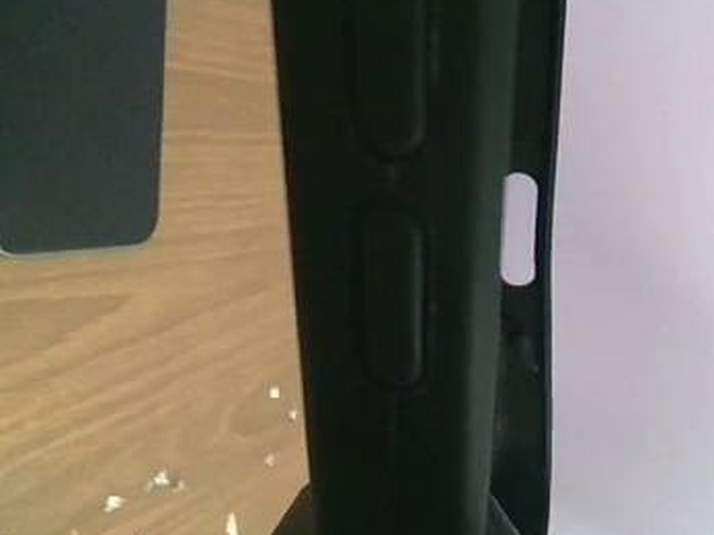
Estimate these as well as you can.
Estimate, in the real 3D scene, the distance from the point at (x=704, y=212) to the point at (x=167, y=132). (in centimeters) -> 50.7
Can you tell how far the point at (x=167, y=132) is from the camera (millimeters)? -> 299
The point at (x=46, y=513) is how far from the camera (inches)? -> 10.4
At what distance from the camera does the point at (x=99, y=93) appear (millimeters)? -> 257
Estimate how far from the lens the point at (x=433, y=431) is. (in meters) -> 0.063
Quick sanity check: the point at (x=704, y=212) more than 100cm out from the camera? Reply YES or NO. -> NO
